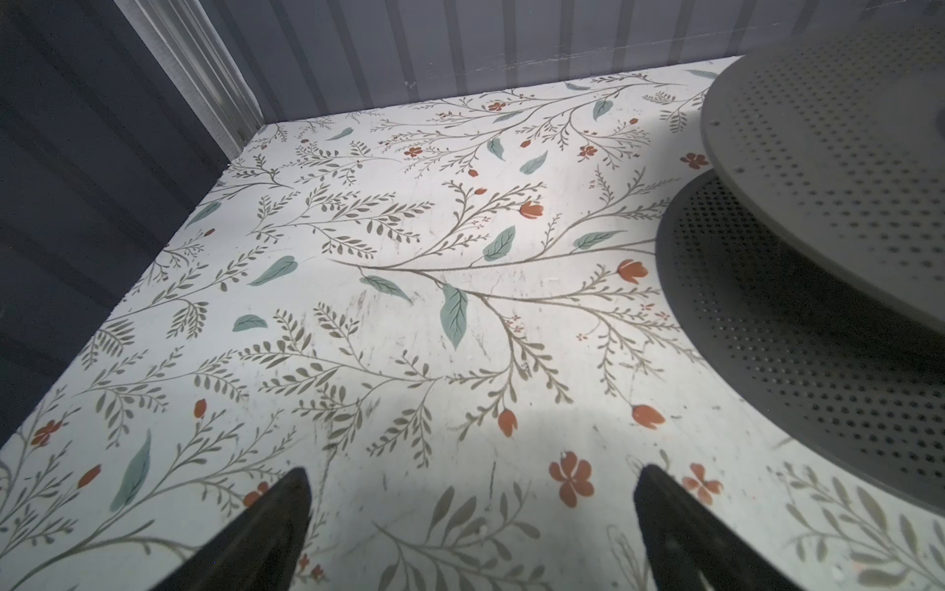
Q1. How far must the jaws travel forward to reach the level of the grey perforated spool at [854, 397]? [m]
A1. about 0.035 m

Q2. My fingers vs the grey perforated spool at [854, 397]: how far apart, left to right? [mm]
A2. right: 148 mm

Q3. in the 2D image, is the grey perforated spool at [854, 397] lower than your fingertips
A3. no

